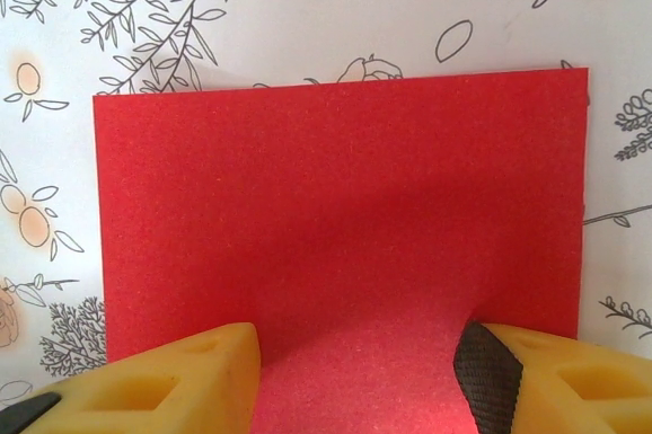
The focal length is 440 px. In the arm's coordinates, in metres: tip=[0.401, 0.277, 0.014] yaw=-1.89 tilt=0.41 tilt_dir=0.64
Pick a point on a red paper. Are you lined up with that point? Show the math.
Red paper: at (350, 218)
Going straight down, the gripper lands at: (369, 340)
Offset right in the image ≈ -0.003 m
Offset up in the image ≈ 0.028 m
Image right, in the arm's axes = (cos(yaw), sin(yaw)) = (cos(-1.89), sin(-1.89)) = (-0.314, -0.949)
Image up, in the arm's axes = (-sin(yaw), cos(yaw)) = (0.949, -0.314)
Move = offset right · image right + offset up · image up = -0.003 · (-0.314, -0.949) + 0.028 · (0.949, -0.314) = (0.028, -0.006) m
Target = tip + move = (0.401, 0.277) + (0.028, -0.006) = (0.429, 0.271) m
Length of the move = √(0.028² + (-0.006)²) = 0.029 m
Lined up (within 0.02 m)? 0.029 ≥ 0.02, so no
